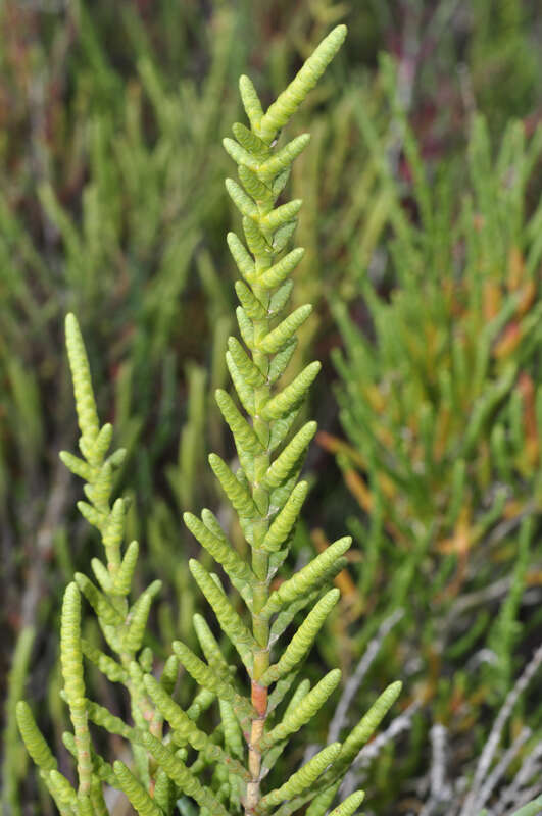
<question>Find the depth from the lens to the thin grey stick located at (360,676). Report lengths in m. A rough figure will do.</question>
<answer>0.37 m</answer>
